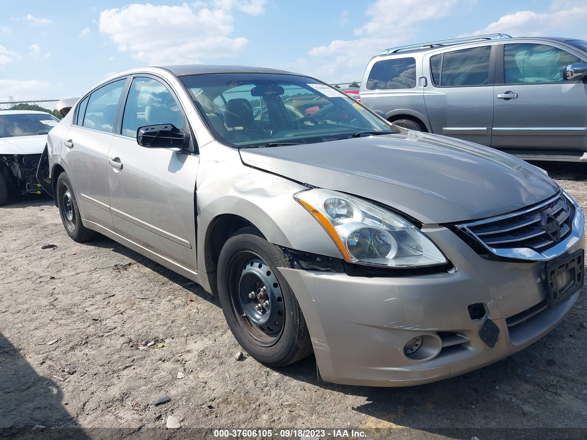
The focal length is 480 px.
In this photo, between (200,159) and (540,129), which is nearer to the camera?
(200,159)

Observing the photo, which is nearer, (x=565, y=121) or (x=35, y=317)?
(x=35, y=317)

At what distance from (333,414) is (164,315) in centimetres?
162

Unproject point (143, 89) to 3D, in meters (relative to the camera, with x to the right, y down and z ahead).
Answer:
(-1.17, -1.01, 3.77)

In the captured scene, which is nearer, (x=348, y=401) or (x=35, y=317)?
(x=348, y=401)

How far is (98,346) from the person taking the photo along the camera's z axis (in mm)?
3080

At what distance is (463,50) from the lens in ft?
24.1

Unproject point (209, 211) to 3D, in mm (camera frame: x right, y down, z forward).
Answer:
(-480, -52, 2785)

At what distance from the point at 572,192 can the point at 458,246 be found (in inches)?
182

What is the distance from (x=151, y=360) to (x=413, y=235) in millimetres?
1762

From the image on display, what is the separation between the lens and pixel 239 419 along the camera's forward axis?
7.60ft

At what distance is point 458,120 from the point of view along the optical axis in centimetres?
736

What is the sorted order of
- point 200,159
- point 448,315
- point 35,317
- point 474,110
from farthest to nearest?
point 474,110, point 35,317, point 200,159, point 448,315

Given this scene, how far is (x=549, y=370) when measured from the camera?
2.53m

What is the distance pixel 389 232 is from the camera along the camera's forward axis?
2.11 metres

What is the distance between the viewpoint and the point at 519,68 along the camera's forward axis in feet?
22.4

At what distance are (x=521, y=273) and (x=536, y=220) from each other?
0.33m

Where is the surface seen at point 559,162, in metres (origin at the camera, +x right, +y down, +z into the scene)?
(4.32, -0.94, 7.87)

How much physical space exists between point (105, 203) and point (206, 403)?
2.23 metres

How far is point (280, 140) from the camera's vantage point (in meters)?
3.04

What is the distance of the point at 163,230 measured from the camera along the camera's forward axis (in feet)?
10.9

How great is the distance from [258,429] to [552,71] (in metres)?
6.41

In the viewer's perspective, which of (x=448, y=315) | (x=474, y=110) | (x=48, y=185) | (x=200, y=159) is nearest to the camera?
(x=448, y=315)
